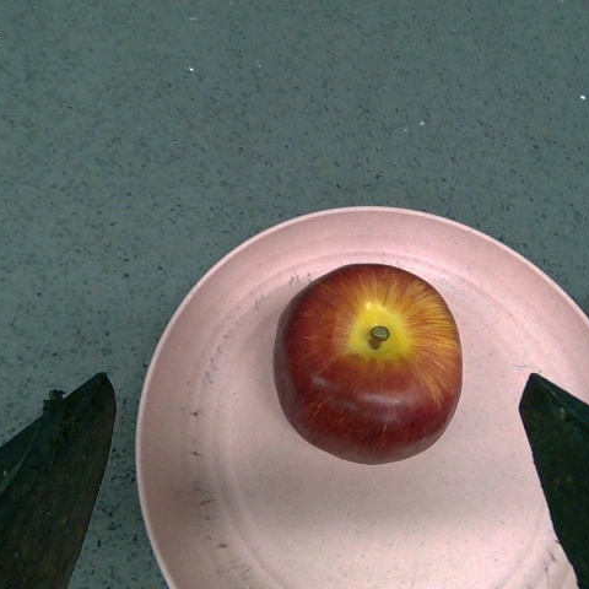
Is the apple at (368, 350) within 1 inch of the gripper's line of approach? No.
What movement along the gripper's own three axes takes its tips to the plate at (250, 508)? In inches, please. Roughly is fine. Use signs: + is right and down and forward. [-1, +5, +2]
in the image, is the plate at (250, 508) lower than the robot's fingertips Yes.
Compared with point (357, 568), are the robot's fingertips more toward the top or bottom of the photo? Top.
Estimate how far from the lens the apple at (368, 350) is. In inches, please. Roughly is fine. 7
